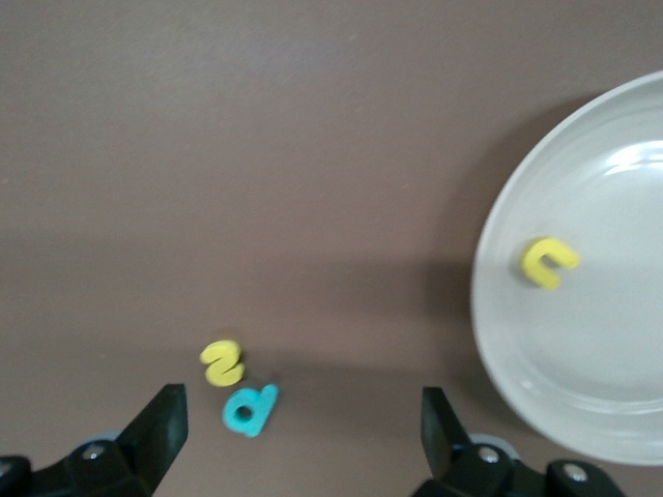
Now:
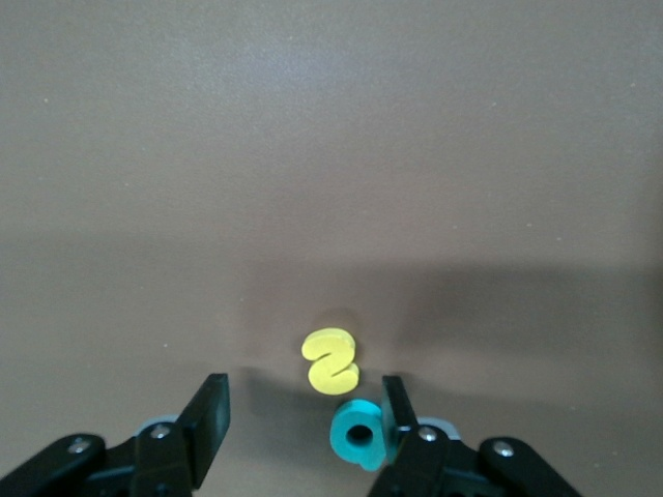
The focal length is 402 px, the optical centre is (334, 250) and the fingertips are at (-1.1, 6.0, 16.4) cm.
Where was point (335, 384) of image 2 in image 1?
[224, 379]
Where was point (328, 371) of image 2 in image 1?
[220, 370]
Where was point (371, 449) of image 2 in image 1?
[252, 422]
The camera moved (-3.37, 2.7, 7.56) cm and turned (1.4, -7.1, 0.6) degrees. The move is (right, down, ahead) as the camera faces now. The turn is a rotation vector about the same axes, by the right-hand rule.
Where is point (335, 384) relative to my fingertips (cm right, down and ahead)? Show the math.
Same point in image 1: (224, 379)
Lens distortion: small
Without the rotation = (224, 379) rotated by (-1.4, 7.1, -0.6) degrees = (277, 387)
Parallax in x = 277 - 335 = -58 px
Pixels from centre = 277 - 334 = -57 px
Depth = (focal length * move right - pixels from centre * move ahead) / parallax = (402 * (-3.37) - (-57) * 7.56) / (-58) = (-1354.74 - (-430.92)) / (-58) = -923.82 / (-58) = 15.9 cm
Right of the camera = (x - centre x) * depth / focal length = (335 - 334) * 15.9 / 402 = 0.0 cm
Down from the camera = (y - centre y) * depth / focal length = (384 - 250) * 15.9 / 402 = 5.3 cm
Offset = (right, down, depth) - fingertips = (0.0, 5.3, 15.9) - (-1.1, 6.0, 16.4) = (1.1, -0.7, -0.5) cm
Between the fingers? yes
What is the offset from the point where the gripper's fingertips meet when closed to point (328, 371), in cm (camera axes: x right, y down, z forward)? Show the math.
Same point in image 1: (220, 370)
Lens distortion: small
Without the rotation = (220, 370) rotated by (-1.4, 7.1, -0.6) degrees = (273, 378)
Parallax in x = 273 - 328 = -55 px
Pixels from centre = 273 - 334 = -61 px
Depth = (focal length * move right - pixels from centre * move ahead) / parallax = (402 * (-3.37) - (-61) * 7.56) / (-55) = (-1354.74 - (-461.16)) / (-55) = -893.58 / (-55) = 16.2 cm
Right of the camera = (x - centre x) * depth / focal length = (328 - 334) * 16.2 / 402 = -0.2 cm
Down from the camera = (y - centre y) * depth / focal length = (371 - 250) * 16.2 / 402 = 4.9 cm
Offset = (right, down, depth) - fingertips = (-0.2, 4.9, 16.2) - (-1.1, 6.0, 16.4) = (0.9, -1.1, -0.2) cm
Between the fingers? maybe
